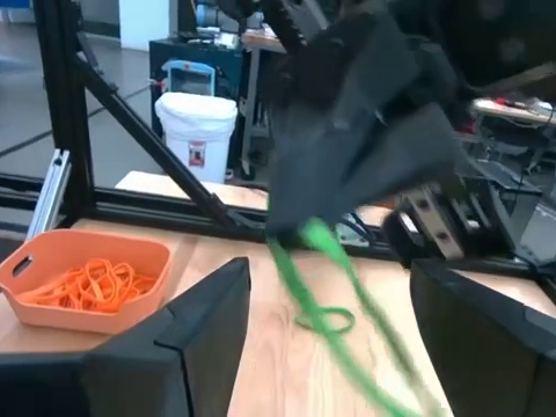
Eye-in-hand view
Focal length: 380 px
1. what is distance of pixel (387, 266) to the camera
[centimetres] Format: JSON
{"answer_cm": 57.1}
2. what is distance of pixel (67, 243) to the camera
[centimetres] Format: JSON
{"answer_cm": 43.9}
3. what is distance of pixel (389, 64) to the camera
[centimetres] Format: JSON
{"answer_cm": 12.4}
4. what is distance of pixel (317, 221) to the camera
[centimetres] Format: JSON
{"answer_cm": 10.0}
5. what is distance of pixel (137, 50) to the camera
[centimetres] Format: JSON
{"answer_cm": 471.4}
